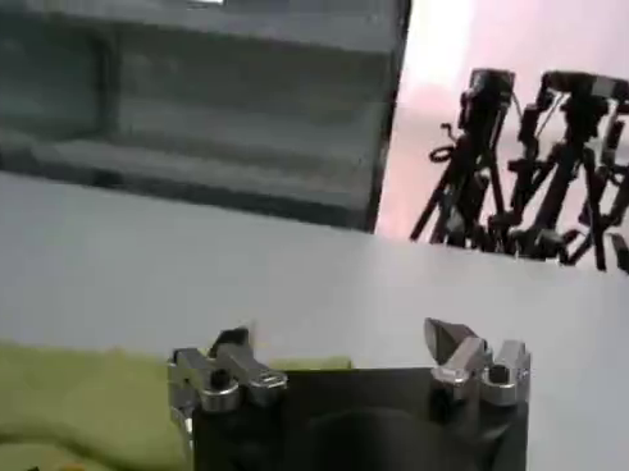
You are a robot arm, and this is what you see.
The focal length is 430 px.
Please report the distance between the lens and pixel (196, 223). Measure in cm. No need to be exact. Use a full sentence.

The range from the camera to pixel (196, 223) is 58 cm.

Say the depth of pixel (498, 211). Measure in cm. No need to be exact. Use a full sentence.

Looking through the camera, pixel (498, 211) is about 116 cm away.

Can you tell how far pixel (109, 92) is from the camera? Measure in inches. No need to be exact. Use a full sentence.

Pixel (109, 92) has a depth from the camera of 56 in.

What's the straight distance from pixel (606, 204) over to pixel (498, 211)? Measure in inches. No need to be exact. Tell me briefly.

Straight-line distance, pixel (606, 204) to pixel (498, 211): 15 in.

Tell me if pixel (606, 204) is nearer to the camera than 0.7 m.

No

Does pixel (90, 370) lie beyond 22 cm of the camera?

Yes

